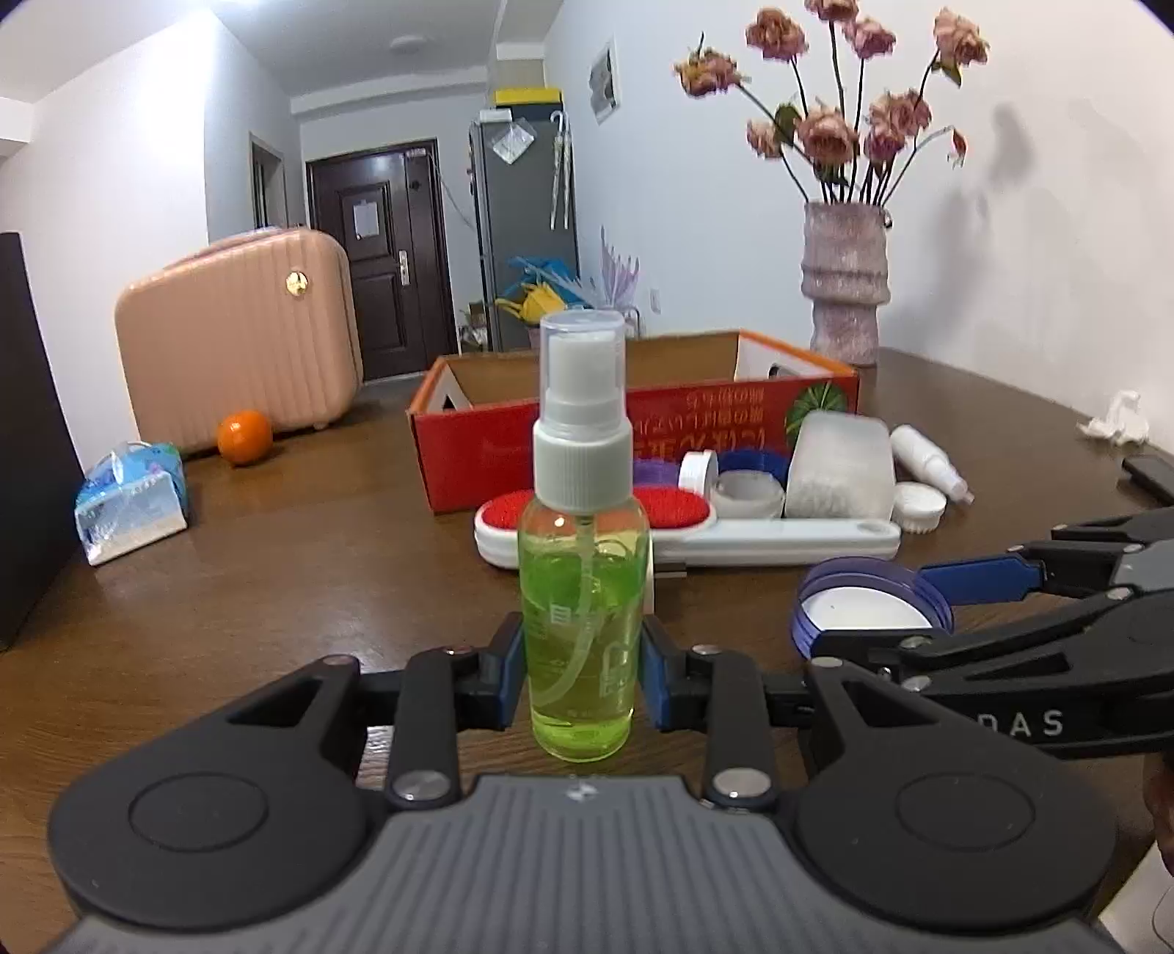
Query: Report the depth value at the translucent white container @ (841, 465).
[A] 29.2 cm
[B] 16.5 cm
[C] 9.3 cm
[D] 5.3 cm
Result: [A] 29.2 cm
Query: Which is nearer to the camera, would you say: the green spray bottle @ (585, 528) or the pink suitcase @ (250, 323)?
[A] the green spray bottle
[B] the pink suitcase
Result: [A] the green spray bottle
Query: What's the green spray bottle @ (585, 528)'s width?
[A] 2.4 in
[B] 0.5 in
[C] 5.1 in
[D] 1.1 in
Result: [D] 1.1 in
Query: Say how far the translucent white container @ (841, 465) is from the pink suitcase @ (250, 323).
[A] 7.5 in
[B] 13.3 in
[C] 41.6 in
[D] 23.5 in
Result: [D] 23.5 in
